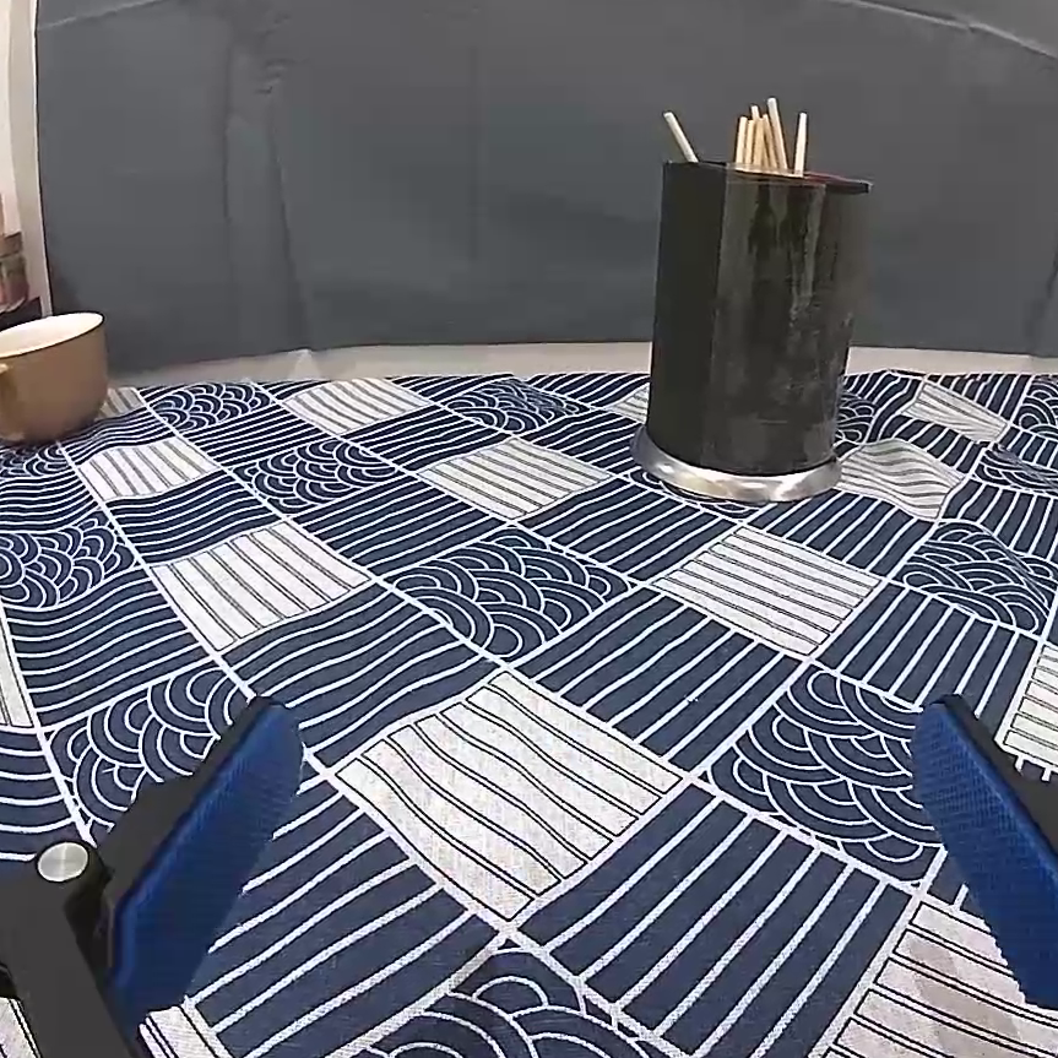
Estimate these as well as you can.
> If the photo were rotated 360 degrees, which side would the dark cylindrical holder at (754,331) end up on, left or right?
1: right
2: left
1
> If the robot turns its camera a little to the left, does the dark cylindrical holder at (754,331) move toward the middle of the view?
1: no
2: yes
1
